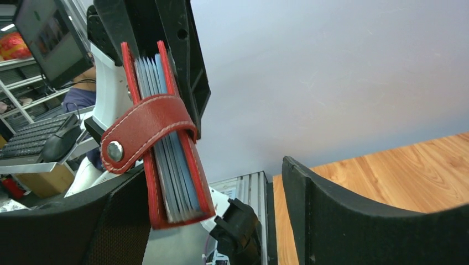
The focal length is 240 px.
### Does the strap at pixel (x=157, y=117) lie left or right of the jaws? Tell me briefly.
To center on the strap at pixel (x=157, y=117), the arm must translate left.

